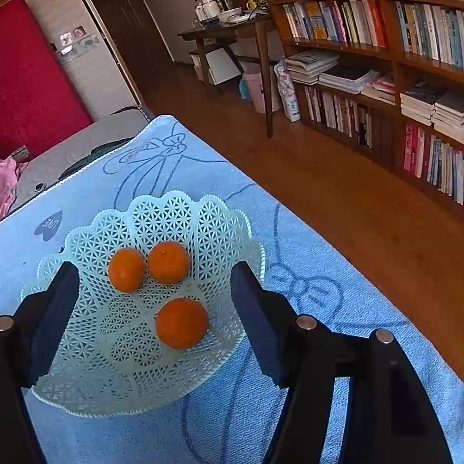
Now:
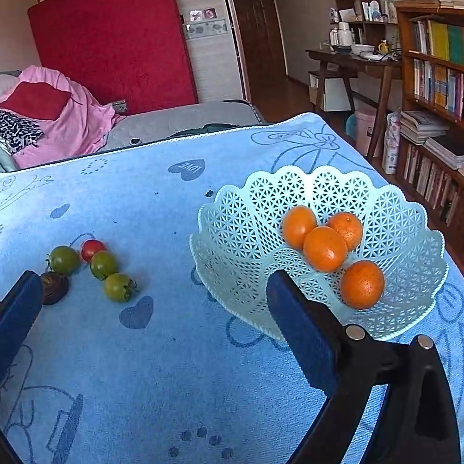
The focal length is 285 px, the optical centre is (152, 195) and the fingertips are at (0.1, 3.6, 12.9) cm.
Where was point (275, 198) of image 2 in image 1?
[100, 247]
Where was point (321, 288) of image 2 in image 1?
[150, 330]
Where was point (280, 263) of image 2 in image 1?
[113, 312]
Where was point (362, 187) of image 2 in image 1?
[182, 205]
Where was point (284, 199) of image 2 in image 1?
[109, 244]
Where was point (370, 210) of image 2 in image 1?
[197, 226]
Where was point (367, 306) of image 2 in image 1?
[192, 344]
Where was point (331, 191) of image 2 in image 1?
[154, 219]
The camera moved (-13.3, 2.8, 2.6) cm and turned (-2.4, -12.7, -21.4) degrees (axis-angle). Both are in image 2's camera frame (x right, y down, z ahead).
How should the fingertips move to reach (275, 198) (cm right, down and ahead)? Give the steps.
Match in image 1: (100, 247)
Lens distortion: too large to triangulate
Depth by eye: about 27.9 cm
Right of the camera: about 12.9 cm
Down from the camera: about 0.3 cm
Offset = (right, down, depth) - fingertips = (12.9, 0.3, 27.9) - (0.1, 3.6, 12.9) = (12.8, -3.3, 15.0) cm
Between the fingers? no
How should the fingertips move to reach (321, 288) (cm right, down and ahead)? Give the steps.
Match in image 1: (150, 330)
Lens distortion: too large to triangulate
Depth by eye: about 19.7 cm
Right of the camera: about 14.1 cm
Down from the camera: about 7.7 cm
Offset = (right, down, depth) - fingertips = (14.1, 7.7, 19.7) - (0.1, 3.6, 12.9) = (14.0, 4.1, 6.8) cm
Between the fingers? no
